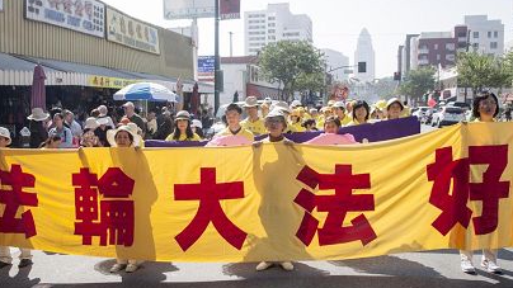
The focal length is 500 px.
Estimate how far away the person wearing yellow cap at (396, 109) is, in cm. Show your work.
Edge pixels: (394, 97), (394, 119)
True size ~ 34.3 cm
Apparent size = 119 - 97 = 22 px
Depth = focal length * true size / apparent size = 500 * 34.3 / 22 = 779.5 cm
